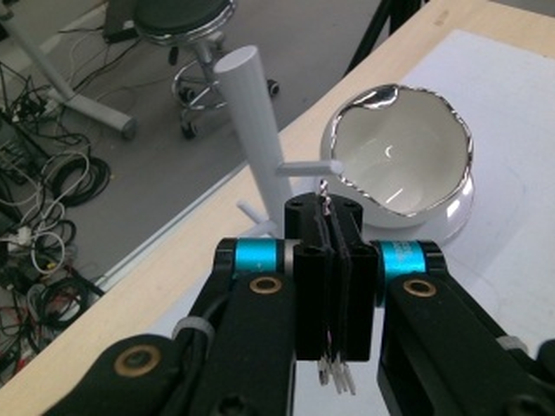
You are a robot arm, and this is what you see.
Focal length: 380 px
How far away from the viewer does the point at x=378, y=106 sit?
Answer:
32.5 centimeters
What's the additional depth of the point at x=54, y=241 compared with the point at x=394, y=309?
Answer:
120.3 centimeters
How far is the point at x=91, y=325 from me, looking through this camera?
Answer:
40.4 centimeters
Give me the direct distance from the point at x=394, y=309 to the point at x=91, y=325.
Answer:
41.5 centimeters
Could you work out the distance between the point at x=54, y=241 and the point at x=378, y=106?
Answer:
127.9 centimeters
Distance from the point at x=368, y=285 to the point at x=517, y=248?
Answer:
34.4 centimeters
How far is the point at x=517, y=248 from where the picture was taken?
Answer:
35.3 centimeters
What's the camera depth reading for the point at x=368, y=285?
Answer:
8.1 centimeters
